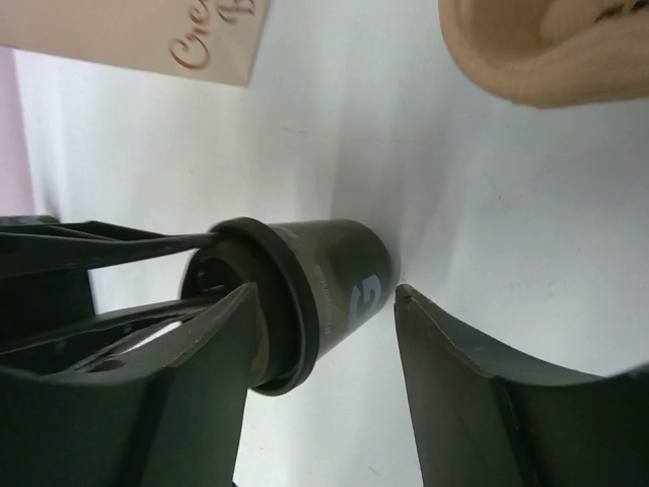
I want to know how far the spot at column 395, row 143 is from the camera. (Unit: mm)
about 231mm

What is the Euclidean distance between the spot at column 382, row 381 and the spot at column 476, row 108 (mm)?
about 181mm

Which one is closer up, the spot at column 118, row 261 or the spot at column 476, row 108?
the spot at column 118, row 261

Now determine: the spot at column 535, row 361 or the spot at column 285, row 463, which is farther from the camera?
the spot at column 285, row 463

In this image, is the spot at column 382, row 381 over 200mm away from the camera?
yes

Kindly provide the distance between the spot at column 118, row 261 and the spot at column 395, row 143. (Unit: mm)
about 158mm

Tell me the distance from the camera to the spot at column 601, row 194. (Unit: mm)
about 170mm

